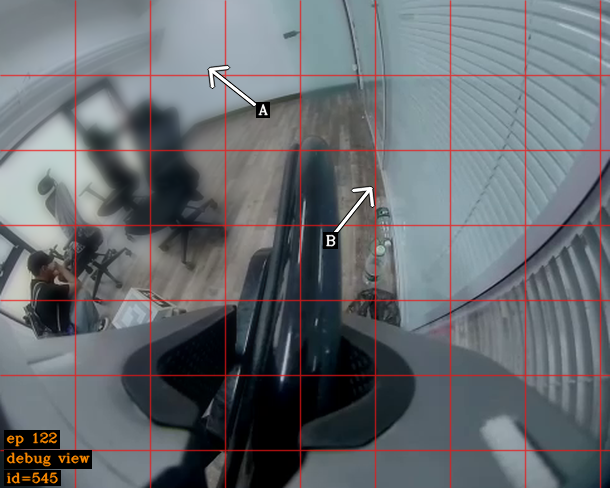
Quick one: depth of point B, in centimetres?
135 cm
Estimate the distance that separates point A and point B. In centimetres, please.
309 cm
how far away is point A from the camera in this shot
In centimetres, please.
199 cm
